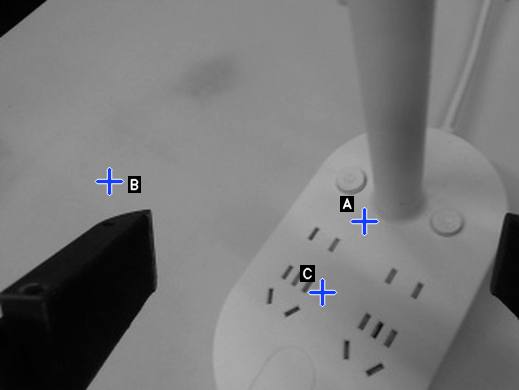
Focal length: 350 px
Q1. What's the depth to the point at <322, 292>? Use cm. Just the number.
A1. 16

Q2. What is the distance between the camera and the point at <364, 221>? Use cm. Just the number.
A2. 17

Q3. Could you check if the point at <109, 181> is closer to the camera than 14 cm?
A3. nope

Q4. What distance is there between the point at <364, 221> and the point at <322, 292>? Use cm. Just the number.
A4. 4

